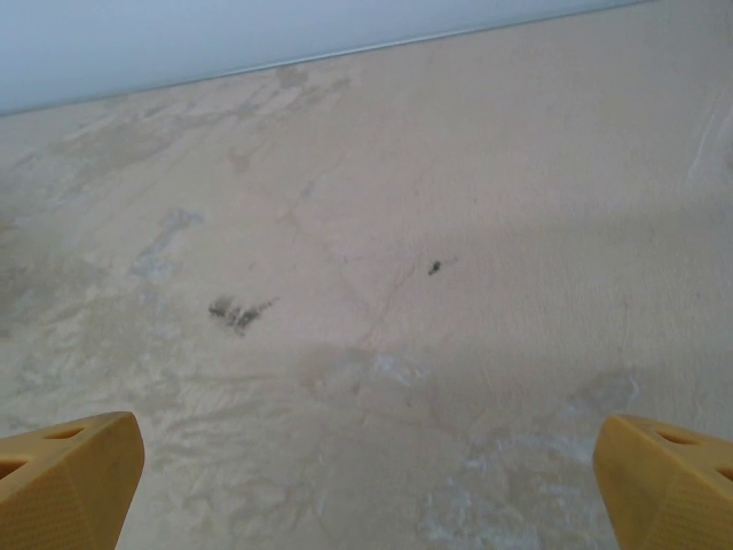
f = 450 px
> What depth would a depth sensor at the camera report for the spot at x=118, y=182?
The camera is 32.4 cm from the spot at x=118, y=182.
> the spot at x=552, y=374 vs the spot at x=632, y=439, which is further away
The spot at x=552, y=374, I'd say.
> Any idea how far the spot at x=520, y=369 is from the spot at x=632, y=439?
Just about 9.2 cm.
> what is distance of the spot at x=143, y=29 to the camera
The camera is 47.3 cm from the spot at x=143, y=29.
